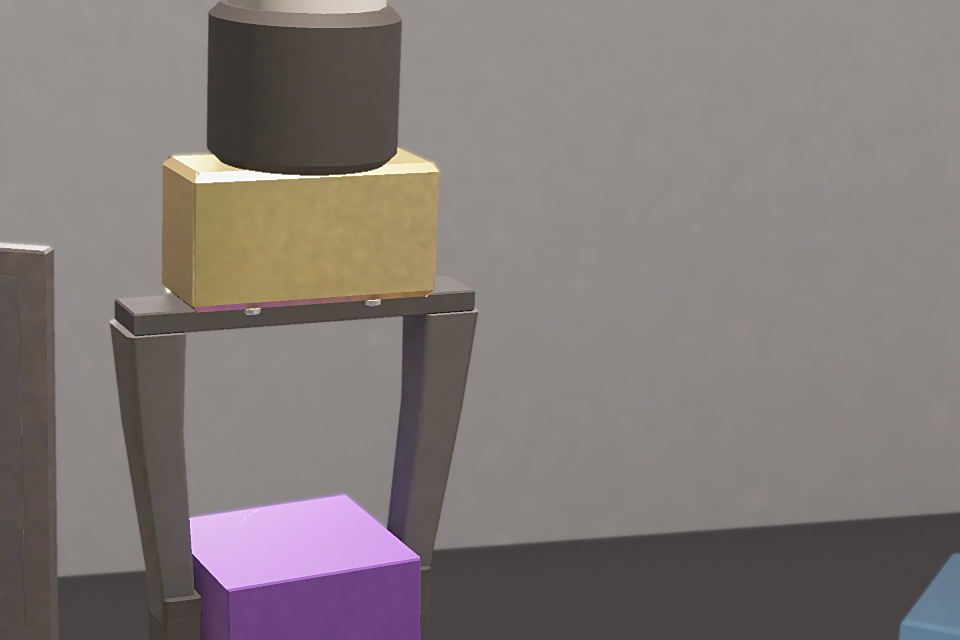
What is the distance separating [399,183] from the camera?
1.978 feet

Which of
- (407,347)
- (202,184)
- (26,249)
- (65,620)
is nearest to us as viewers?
(202,184)

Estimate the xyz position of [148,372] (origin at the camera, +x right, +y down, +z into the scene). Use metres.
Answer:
(-0.085, 0.014, 0.590)

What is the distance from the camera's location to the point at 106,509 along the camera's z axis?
4.197m

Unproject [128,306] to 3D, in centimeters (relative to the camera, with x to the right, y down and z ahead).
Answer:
(-9.1, -0.3, 59.2)

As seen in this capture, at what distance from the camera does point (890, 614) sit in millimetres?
4167

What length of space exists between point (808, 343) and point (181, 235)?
13.145 ft

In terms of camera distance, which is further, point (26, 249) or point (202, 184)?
point (26, 249)

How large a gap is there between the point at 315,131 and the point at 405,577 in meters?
0.125

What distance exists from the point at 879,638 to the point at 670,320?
0.756m

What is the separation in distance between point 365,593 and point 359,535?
25mm

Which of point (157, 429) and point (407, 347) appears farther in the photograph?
point (407, 347)

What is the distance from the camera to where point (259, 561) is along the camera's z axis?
0.614 metres

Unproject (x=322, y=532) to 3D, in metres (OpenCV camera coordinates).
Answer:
(-0.044, 0.059, 0.635)

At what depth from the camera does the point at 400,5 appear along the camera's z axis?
4.116 metres

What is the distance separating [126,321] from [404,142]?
11.834 feet

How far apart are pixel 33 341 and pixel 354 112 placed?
215mm

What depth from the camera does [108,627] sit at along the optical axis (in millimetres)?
3978

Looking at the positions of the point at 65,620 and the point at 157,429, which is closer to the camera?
the point at 157,429

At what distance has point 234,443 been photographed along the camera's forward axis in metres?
4.236

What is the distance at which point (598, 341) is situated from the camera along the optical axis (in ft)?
14.427

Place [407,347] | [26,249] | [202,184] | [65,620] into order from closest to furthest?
[202,184], [407,347], [26,249], [65,620]

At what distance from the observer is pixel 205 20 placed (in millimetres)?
4021
